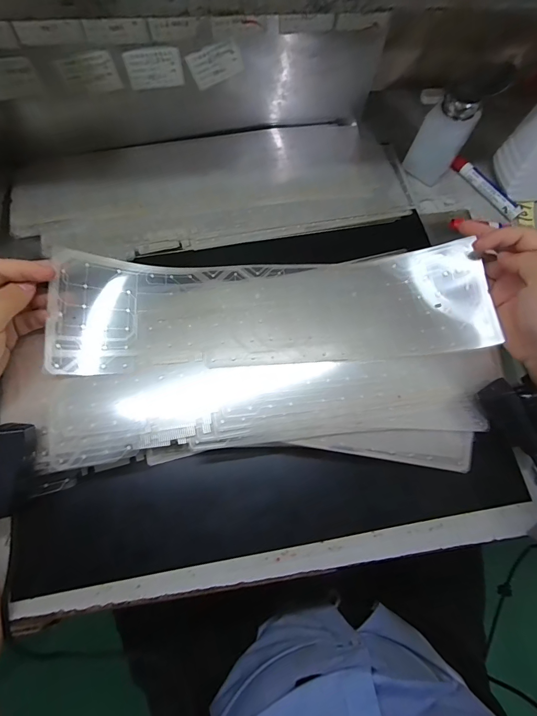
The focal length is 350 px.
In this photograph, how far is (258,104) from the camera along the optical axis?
0.453 metres

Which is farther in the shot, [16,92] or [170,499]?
[16,92]

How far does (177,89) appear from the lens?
0.410 meters

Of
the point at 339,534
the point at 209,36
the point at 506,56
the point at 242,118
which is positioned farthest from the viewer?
the point at 506,56

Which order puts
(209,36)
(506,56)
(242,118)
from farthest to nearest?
1. (506,56)
2. (242,118)
3. (209,36)

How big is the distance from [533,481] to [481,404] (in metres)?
0.098

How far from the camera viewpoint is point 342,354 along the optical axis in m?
0.337

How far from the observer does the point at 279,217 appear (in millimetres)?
424

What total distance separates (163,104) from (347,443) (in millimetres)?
447

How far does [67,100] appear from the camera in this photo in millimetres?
397

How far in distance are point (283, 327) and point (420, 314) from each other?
140mm

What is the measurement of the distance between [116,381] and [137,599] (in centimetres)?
18.8

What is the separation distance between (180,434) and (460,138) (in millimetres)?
489

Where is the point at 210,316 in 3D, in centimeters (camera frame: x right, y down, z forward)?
(-5.7, -4.0, 34.0)

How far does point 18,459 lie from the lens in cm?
27.7

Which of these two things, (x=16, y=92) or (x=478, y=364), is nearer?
(x=478, y=364)

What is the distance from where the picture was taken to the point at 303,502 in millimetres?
326

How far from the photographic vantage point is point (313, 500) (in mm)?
326

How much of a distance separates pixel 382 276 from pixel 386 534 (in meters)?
0.254

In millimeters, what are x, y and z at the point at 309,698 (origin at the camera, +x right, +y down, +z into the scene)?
(37, 311, 318)

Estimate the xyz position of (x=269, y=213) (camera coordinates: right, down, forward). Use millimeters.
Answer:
(1, -176, 423)

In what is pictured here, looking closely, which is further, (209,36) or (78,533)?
(209,36)

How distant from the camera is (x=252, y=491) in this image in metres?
0.328
